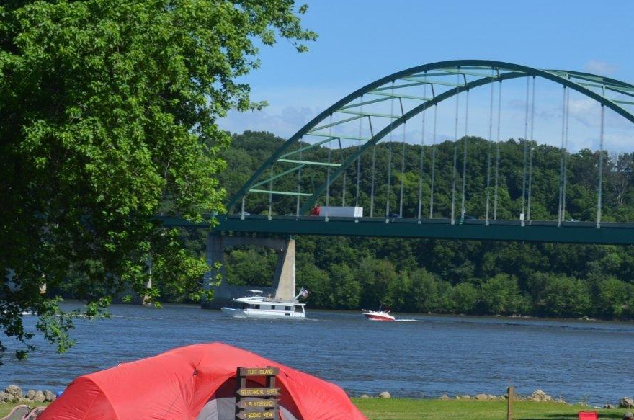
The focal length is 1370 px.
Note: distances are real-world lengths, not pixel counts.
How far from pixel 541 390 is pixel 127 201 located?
29.0 m

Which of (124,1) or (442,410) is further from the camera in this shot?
(442,410)

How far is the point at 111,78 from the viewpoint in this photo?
16.6 meters

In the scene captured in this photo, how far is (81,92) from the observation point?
16397mm

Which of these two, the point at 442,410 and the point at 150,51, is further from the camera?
the point at 442,410

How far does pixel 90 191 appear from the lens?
58.4 feet

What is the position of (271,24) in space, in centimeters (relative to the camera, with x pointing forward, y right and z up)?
(2162, -69, 290)

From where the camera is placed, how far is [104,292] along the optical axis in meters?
20.6

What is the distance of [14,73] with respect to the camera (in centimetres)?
1641

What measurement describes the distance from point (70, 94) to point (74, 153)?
30.6 inches

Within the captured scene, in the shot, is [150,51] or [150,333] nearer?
[150,51]

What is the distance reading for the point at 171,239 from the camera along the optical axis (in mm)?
20286

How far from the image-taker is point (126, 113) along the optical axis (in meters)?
16.7

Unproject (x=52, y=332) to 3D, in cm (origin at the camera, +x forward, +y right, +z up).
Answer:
(2106, -394, -184)

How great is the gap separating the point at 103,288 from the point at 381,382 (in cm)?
2864

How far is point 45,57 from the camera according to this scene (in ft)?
53.1

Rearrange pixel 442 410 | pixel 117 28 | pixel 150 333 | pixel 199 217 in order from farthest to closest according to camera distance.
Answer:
pixel 150 333, pixel 442 410, pixel 199 217, pixel 117 28

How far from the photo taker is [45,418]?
667 inches

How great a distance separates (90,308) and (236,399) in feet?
18.8

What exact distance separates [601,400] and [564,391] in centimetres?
458

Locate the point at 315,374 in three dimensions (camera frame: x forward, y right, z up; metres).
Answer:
(49.92, -0.03, -5.97)

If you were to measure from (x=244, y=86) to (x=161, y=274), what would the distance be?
3.37m

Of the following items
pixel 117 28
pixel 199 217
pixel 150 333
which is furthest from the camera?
pixel 150 333
